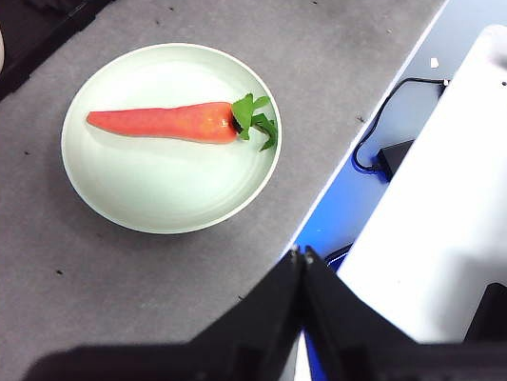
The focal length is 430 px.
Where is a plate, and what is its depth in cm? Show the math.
Position in the image: (162, 187)
Opposite edges: (61, 138), (281, 138)
Span in the image = 281 - 61 = 220 px
Real span ≈ 19.9 cm
Depth = focal length × real span / span in the image = 430 × 19.9 / 220 = 38.9 cm
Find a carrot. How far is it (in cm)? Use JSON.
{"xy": [165, 121], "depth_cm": 40.3}
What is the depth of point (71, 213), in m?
0.396
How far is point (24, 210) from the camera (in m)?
0.392
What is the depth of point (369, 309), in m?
0.091
